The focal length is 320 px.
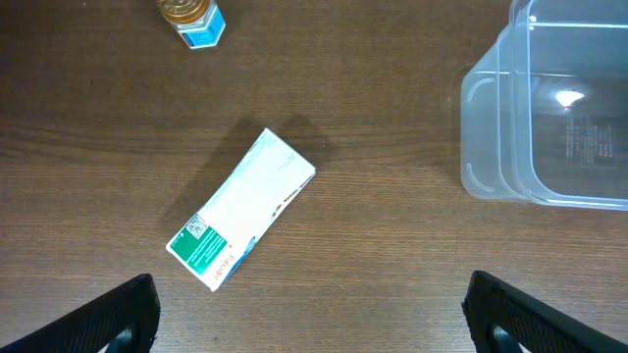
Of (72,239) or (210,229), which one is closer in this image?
(210,229)

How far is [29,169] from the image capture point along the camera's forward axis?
0.911ft

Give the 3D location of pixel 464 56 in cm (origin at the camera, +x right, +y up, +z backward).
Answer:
(13.6, 10.9, -28.5)

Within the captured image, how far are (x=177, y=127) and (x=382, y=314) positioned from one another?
0.773 feet

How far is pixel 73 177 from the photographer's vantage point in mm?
276

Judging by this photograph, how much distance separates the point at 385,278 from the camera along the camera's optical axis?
10.26 inches

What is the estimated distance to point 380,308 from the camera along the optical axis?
258 millimetres

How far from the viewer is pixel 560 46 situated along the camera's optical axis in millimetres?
211

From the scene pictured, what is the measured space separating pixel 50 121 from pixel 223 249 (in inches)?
8.13

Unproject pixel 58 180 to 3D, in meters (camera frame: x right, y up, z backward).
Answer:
(-0.224, -0.003, -0.276)

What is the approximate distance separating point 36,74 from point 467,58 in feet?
1.291

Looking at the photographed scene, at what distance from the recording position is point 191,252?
0.233 m

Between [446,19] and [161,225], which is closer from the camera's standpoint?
[161,225]

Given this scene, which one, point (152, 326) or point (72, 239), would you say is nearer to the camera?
point (152, 326)

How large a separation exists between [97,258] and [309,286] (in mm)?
180

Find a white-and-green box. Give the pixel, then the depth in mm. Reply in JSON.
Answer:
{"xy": [242, 208], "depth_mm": 236}

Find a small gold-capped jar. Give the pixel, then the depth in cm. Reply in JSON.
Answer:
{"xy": [193, 19], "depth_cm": 25.1}

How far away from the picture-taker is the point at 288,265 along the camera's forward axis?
26.3 cm

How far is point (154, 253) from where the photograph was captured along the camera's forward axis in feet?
0.873
